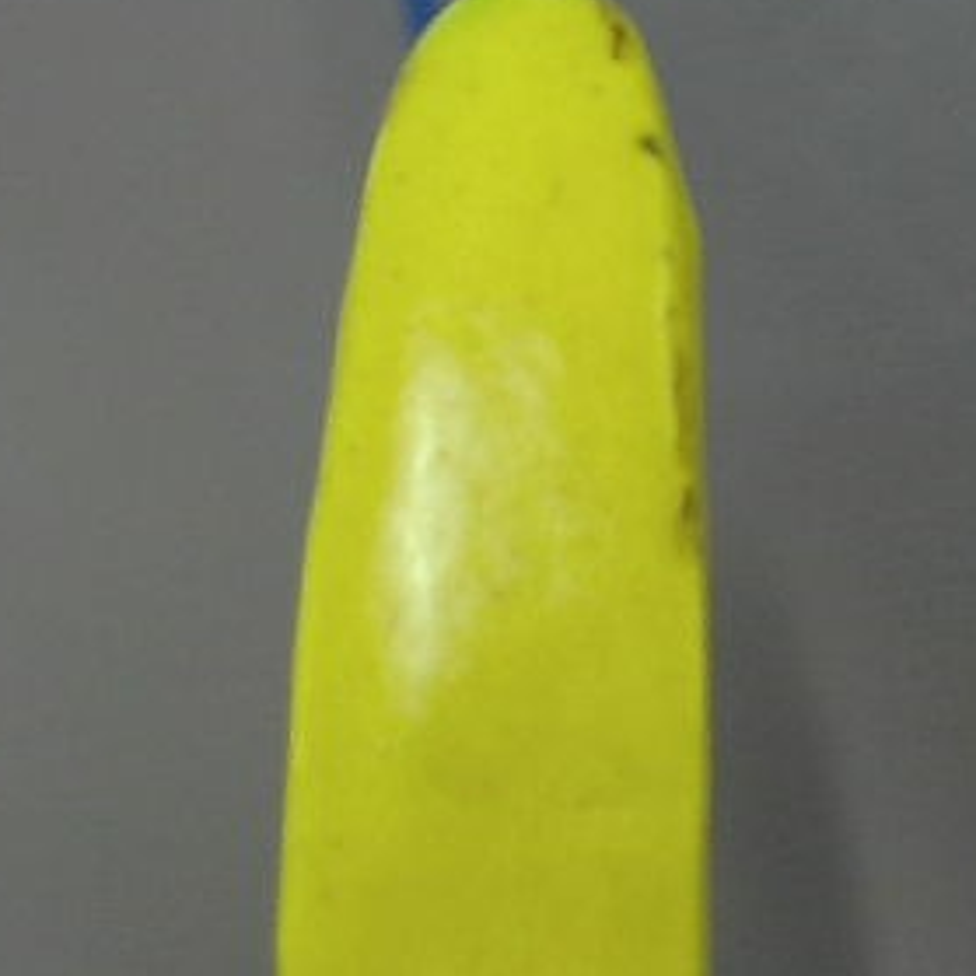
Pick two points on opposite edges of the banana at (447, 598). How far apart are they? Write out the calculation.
True size ≈ 3.0 cm
Edges: (302, 598), (704, 598)
Size in the image = 704 − 302 = 402 px
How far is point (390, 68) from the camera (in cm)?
41.1
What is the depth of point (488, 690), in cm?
11.0
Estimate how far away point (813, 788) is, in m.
0.360
